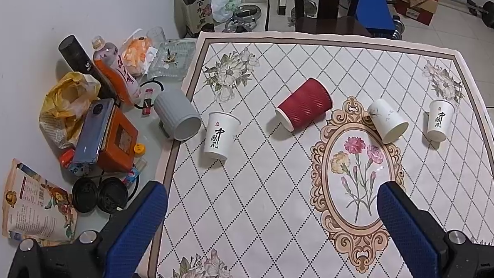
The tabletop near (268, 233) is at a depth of 45cm.
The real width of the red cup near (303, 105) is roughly 8cm.
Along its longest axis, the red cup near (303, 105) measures 12cm.
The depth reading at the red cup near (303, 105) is 54cm.
